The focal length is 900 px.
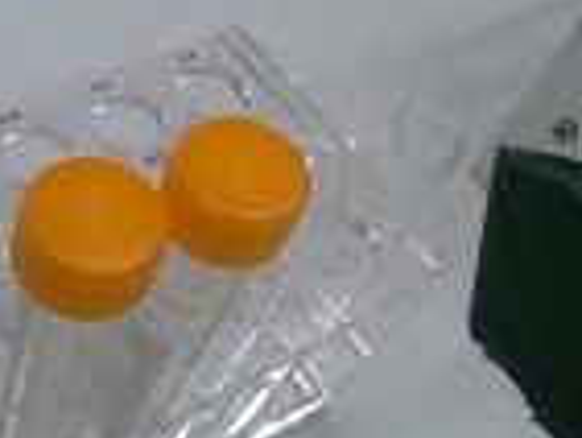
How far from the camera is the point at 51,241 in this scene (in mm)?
113

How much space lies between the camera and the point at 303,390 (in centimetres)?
24.7

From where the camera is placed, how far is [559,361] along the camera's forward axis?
97mm

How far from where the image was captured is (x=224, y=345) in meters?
0.170

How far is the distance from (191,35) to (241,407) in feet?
0.502

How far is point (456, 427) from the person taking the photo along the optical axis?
0.874 ft

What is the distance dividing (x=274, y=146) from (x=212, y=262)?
0.063 feet

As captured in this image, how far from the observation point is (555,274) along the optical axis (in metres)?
0.098

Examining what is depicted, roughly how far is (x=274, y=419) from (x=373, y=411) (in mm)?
31

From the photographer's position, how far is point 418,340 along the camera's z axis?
0.281 metres

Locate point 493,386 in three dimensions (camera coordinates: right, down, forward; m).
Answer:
(0.055, 0.048, 0.279)

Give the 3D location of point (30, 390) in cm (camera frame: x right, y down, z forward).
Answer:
(-4.3, 2.9, 14.6)

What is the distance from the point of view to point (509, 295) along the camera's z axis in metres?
0.104

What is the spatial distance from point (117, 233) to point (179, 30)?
0.737 feet

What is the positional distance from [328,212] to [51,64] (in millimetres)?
144

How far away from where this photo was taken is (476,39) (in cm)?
38.0

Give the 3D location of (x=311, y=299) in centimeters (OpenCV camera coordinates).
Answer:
(0.3, 1.6, 18.5)
